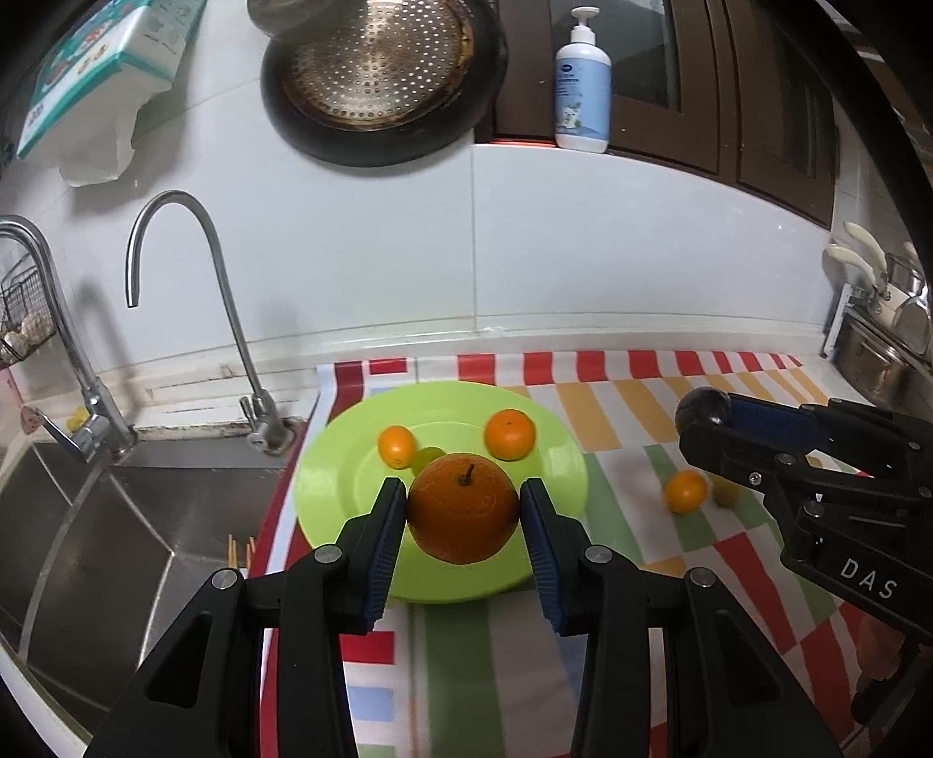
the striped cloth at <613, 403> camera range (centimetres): 35.0
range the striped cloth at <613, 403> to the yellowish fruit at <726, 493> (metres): 0.156
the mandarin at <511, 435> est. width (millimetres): 41
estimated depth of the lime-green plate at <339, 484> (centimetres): 25.7
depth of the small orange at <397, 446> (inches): 10.5
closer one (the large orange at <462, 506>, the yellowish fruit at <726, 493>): large orange
